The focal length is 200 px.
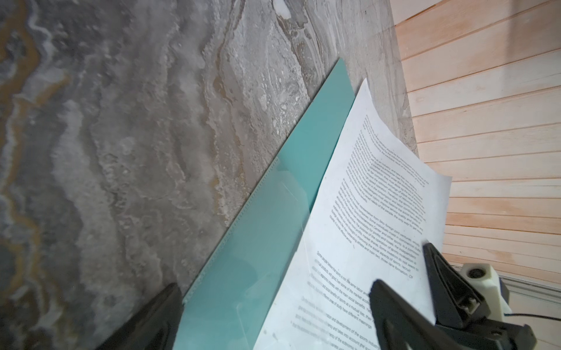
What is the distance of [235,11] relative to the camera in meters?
0.122

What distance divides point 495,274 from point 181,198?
39.7cm

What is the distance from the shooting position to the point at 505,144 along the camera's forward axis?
0.438 metres

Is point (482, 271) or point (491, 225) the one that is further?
point (491, 225)

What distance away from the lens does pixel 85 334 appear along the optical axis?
7.5 centimetres

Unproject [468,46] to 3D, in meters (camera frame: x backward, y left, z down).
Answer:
(-0.361, -0.356, -0.231)

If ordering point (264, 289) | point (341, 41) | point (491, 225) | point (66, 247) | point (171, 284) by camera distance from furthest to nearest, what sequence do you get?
point (491, 225) → point (341, 41) → point (264, 289) → point (171, 284) → point (66, 247)

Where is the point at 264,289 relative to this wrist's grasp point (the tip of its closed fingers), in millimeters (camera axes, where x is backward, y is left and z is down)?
(-43, 6, 20)

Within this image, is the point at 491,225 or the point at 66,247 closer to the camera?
the point at 66,247

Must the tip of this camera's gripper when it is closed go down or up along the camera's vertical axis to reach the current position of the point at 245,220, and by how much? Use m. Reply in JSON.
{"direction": "up", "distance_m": 0.027}

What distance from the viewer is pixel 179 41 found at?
99 mm

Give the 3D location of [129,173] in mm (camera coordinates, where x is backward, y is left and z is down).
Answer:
(-85, 63, -3)

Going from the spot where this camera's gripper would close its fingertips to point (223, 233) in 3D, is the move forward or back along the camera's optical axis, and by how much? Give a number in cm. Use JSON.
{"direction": "forward", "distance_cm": 2.2}

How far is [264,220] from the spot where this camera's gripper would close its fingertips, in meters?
0.050

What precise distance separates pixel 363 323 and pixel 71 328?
0.225m

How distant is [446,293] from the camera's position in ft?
0.710

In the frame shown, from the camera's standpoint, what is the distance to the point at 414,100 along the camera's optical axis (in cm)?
46.0

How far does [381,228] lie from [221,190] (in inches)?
8.08

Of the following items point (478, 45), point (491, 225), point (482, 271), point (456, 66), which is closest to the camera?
point (482, 271)

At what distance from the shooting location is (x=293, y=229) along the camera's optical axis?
0.158 meters

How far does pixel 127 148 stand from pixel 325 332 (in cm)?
20.0

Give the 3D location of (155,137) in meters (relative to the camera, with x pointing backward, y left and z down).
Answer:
(-0.092, 0.056, -0.019)

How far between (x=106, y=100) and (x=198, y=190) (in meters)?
0.052

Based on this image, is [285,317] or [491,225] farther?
[491,225]

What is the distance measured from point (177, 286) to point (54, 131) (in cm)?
7.5

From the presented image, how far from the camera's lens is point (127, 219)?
8.4cm

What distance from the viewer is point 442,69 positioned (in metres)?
0.398
